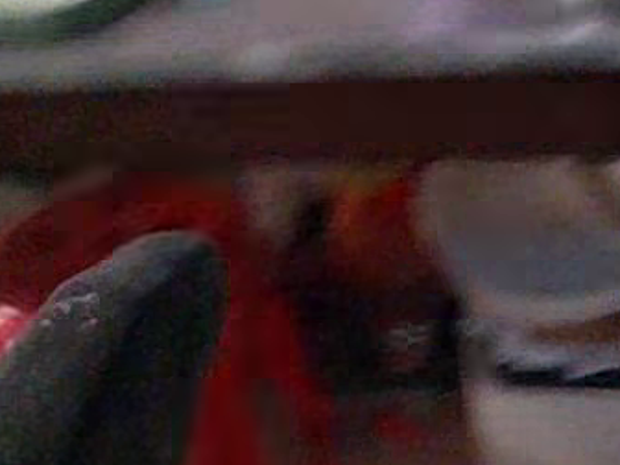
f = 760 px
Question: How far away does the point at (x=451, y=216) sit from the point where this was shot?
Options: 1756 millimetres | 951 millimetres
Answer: 951 millimetres

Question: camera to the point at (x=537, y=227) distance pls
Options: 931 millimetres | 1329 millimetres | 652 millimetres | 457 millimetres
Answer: 931 millimetres

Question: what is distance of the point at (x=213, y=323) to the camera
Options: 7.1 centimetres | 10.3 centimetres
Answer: 10.3 centimetres

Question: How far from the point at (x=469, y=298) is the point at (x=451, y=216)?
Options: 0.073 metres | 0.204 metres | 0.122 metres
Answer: 0.122 metres

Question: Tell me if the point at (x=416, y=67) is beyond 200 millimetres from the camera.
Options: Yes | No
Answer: Yes

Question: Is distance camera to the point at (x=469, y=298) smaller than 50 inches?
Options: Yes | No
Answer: Yes

